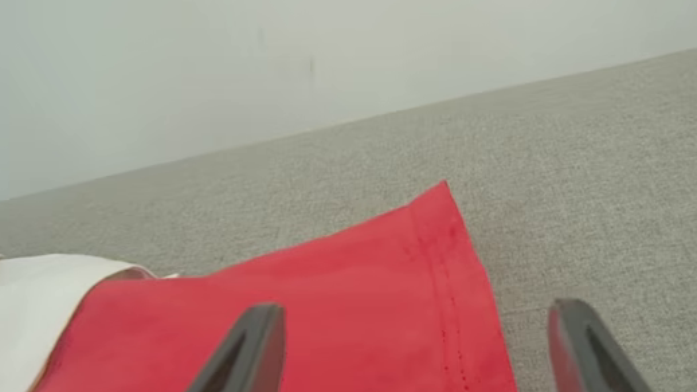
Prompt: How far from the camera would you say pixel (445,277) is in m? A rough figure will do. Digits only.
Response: 0.22

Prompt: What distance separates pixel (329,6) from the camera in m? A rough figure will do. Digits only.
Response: 0.58

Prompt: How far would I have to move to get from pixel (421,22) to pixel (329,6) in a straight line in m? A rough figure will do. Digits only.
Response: 0.08

